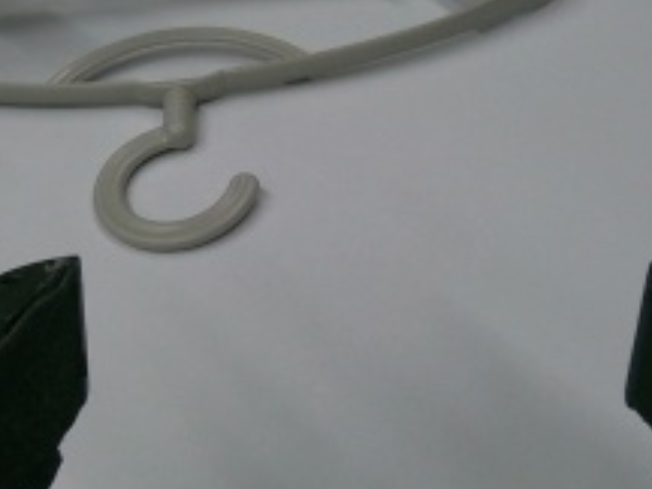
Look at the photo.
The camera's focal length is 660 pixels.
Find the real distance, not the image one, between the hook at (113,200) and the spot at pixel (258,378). 9.7 centimetres.
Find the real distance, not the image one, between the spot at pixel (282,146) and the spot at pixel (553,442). 15.3 centimetres.
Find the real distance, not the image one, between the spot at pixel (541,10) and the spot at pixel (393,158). 14.1 centimetres.
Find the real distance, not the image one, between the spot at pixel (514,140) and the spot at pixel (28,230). 19.6 centimetres.
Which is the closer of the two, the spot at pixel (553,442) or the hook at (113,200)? The spot at pixel (553,442).
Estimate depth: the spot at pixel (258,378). 20.1 centimetres.
